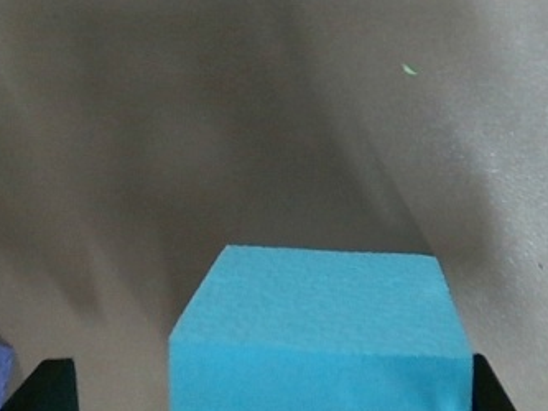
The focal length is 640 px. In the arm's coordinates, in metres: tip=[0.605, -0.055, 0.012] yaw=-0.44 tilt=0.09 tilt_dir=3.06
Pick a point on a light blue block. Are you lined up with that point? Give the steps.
Light blue block: pixel (321, 364)
Going straight down, the gripper lands at: (266, 363)
Offset right in the image ≈ 0.017 m
Offset up in the image ≈ 0.023 m
Image right, in the arm's axes = (cos(yaw), sin(yaw)) = (cos(-0.44), sin(-0.44)) = (0.905, -0.426)
Image up, in the arm's axes = (-sin(yaw), cos(yaw)) = (0.426, 0.905)
Move = offset right × image right + offset up × image up = 0.017 × (0.905, -0.426) + 0.023 × (0.426, 0.905) = (0.025, 0.014) m
Goal = tip + move = (0.605, -0.055) + (0.025, 0.014) = (0.630, -0.041) m
Distance to move = √(0.025² + 0.014²) = 0.029 m
Lined up (within 0.02 m)? 0.029 ≥ 0.02, so no
